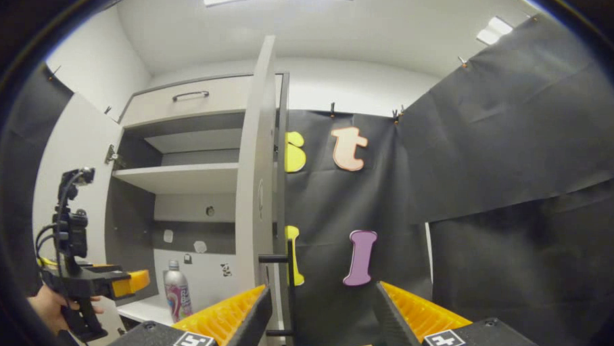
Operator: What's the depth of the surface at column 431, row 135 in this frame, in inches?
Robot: 32.9 inches
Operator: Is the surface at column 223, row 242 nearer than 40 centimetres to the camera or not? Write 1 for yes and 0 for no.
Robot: 0
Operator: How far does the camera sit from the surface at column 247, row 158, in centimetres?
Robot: 19.7 centimetres
